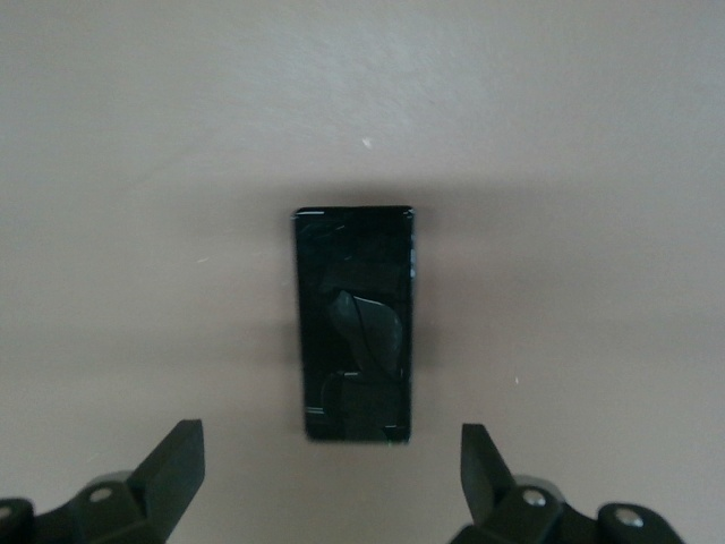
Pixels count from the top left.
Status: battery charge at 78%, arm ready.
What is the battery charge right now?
The battery charge is at 78%.
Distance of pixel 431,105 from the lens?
243 mm.
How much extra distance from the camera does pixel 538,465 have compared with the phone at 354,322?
40 mm.
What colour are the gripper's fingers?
The gripper's fingers are black.
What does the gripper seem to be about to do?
Possibly pick up the phone.
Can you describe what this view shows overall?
A dark, glossy phone lies on a plain, pale surface with a few small specks on it. Two gripper fingers reach in from the bottom corners, one on each side. Soft shadows spread out around the phone.
